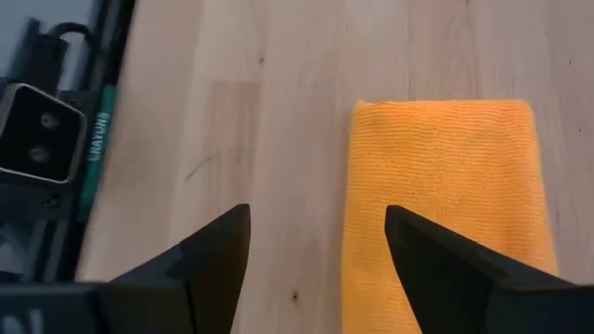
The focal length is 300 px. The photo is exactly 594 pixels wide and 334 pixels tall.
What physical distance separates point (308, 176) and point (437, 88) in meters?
0.099

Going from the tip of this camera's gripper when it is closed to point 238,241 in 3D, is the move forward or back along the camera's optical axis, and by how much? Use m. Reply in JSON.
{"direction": "back", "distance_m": 0.023}

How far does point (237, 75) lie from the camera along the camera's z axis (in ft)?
0.636

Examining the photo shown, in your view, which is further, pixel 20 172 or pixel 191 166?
pixel 191 166

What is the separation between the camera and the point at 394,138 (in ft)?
0.512

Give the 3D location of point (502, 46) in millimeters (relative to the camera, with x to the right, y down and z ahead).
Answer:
(134, -79, 195)

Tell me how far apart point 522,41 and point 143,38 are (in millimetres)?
251

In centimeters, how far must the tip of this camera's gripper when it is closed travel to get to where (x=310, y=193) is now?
6.7

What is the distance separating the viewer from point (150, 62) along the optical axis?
0.198 meters

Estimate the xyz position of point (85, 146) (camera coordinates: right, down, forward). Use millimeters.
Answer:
(-124, -13, 176)

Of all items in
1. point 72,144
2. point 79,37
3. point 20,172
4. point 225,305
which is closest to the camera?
point 225,305

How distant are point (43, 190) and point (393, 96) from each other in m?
0.215

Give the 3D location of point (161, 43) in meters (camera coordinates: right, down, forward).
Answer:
(-0.091, -0.083, 0.200)

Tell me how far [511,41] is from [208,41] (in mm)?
200

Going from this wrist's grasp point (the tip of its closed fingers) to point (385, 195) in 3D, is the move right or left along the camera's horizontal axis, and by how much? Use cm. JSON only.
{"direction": "right", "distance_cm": 3.4}

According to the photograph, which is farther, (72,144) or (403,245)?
(72,144)

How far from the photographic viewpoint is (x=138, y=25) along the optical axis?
20.4 centimetres

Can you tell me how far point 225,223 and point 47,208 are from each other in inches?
5.88

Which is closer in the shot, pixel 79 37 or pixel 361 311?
pixel 361 311

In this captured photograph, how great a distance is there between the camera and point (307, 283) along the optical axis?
0.166 metres

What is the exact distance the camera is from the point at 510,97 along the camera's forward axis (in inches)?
7.38

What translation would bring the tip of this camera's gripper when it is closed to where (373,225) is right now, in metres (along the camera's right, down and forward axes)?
(0.027, 0.010, 0.041)

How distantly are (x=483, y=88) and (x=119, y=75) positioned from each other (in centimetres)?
23.4

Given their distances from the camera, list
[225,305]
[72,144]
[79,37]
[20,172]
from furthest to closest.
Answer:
[79,37]
[72,144]
[20,172]
[225,305]

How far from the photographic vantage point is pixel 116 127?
189 mm

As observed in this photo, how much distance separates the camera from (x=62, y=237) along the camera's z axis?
172mm

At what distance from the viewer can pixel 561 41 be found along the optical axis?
0.641ft
